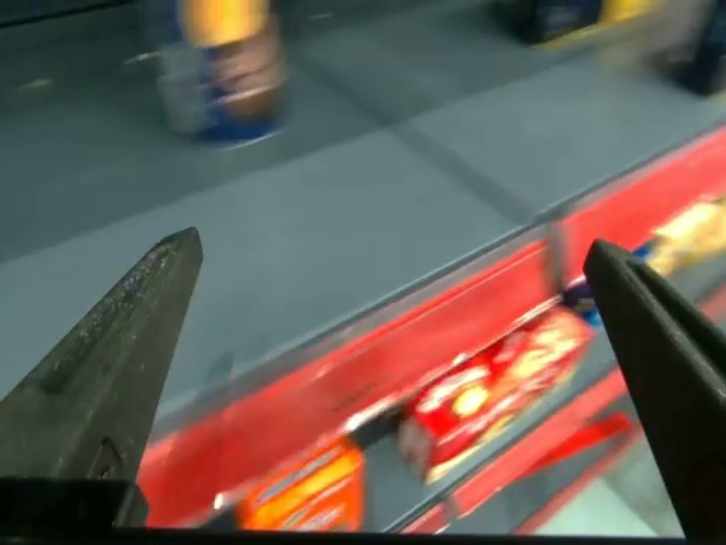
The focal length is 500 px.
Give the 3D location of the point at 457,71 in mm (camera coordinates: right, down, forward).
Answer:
(74, -157, 390)

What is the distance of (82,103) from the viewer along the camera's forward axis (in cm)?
35.0

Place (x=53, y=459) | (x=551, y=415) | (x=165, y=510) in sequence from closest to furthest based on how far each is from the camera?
1. (x=53, y=459)
2. (x=165, y=510)
3. (x=551, y=415)

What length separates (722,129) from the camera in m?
0.35

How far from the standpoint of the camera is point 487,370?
1.719 ft

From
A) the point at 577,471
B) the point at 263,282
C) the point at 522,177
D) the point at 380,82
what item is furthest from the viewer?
the point at 577,471

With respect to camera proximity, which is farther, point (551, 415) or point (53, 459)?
point (551, 415)

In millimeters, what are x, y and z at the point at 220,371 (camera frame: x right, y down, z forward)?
(-59, 41, 203)

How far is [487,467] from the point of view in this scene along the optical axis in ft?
1.93

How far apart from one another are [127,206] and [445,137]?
0.20 m

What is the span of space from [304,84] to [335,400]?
254mm

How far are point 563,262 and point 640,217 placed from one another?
0.08 meters

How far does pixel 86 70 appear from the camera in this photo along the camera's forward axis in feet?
1.17

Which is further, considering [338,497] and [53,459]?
[338,497]

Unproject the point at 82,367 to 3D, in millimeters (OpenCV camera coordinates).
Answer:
(-48, 16, 82)

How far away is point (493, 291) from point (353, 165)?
0.12 metres

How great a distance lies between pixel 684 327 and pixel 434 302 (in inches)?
5.63

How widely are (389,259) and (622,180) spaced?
16.2cm

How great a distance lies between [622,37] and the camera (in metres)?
0.44

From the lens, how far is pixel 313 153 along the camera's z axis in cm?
31.2

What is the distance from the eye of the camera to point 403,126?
33.4cm

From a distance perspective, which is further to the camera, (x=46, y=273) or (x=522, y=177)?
(x=522, y=177)

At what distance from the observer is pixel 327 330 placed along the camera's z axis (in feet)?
0.72
